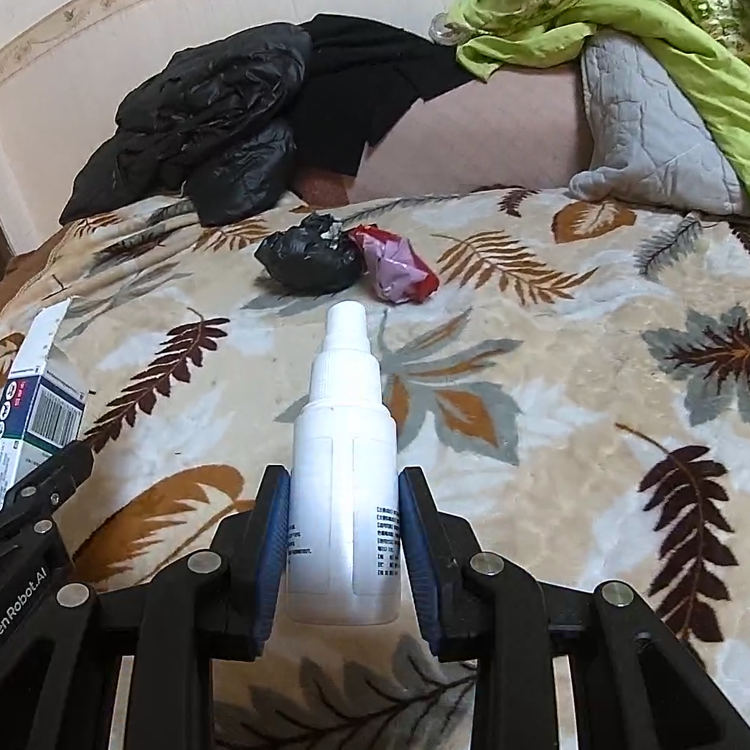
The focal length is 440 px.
(1) In a depth map where nearer surfaces are rendered brighter, which of the pink wrapper or the white spray bottle at (343,479) would appear brighter?
Solution: the white spray bottle
(2) If you cropped rows off the top of the photo one at a time, which of the pink wrapper or the white spray bottle at (343,479) would disappear first?
Solution: the pink wrapper
(3) Suppose a leash fixed at the camera lets a toy go as far as the pink wrapper at most. Could the toy get to the white spray bottle at (343,479)?
Solution: yes
